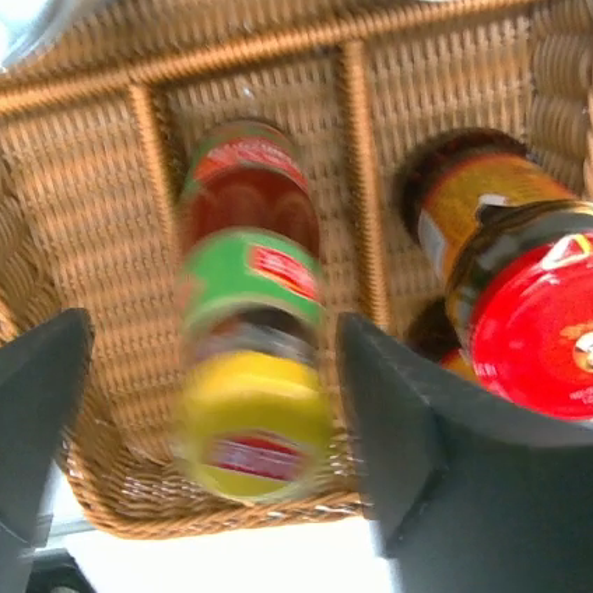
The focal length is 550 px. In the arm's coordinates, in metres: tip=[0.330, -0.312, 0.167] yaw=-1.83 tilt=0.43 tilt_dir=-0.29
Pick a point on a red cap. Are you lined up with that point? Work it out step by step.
Red cap: at (581, 330)
Where the gripper would land: (210, 324)
Gap right in the picture ≈ 0.107 m
Gap up in the picture ≈ -0.007 m
Picture right, in the arm's axes = (cos(yaw), sin(yaw)) = (cos(-1.83), sin(-1.83)) = (-0.256, -0.967)
Picture up, in the arm's axes = (-sin(yaw), cos(yaw)) = (0.967, -0.256)
Move = gap right · picture right + gap up · picture up = 0.107 · (-0.256, -0.967) + (-0.007) · (0.967, -0.256) = (-0.034, -0.102) m
Goal = tip + move = (0.330, -0.312) + (-0.034, -0.102) = (0.296, -0.414) m
Length of the move = √((-0.034)² + (-0.102)²) = 0.108 m
Lined up (within 0.02 m)? 0.108 ≥ 0.02, so no
